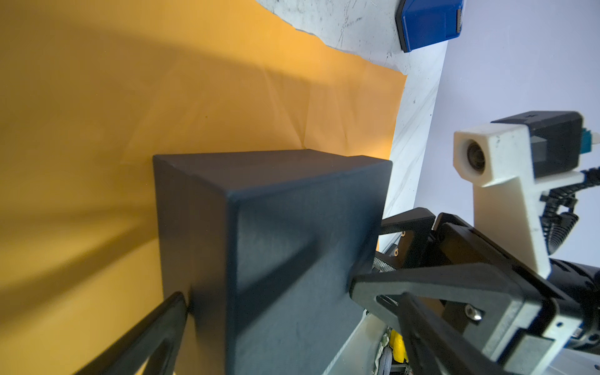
Question: would 8.2 centimeters of forward travel leave the gripper short of the paper at column 194, row 97
Answer yes or no.
Answer: no

Question: sideways + vertical offset from gripper axis to the paper at column 194, row 97
I need it in cm. Use a full sentence.
Answer: To line the gripper up with the paper at column 194, row 97, it should move 5.2 centimeters left and 7.6 centimeters up.

Question: how about the blue tape dispenser at column 428, row 22, up or down from the gripper axis in the gripper cam? Use a full sentence.
Answer: To face the blue tape dispenser at column 428, row 22 head-on, the arm should shift in its camera frame up.

Question: How far to go forward till I'm level with the blue tape dispenser at column 428, row 22, in cm? Use a full sentence.
Answer: The forward distance from the fingertips along the approach axis to the blue tape dispenser at column 428, row 22 is 25.1 centimeters.

Question: If the hand keeps moving straight where it points, how far until the fingertips are level with the box at column 292, row 243, in cm? Use a full sentence.
Answer: Moving straight along its axis, the tool tip reaches the level of the box at column 292, row 243 after 0.7 centimeters.

Question: Vertical offset of the box at column 292, row 243 w.r.t. gripper axis, gripper frame. I need it in cm. Use a full sentence.
Answer: In the tool frame, the up-or-down offset from the tool line to the box at column 292, row 243 is 2.8 centimeters up.

Question: Does reaching the blue tape dispenser at column 428, row 22 mean moving the hand left or right? Use a full sentence.
Answer: Aligning the TCP with the blue tape dispenser at column 428, row 22 requires a shift to the right.

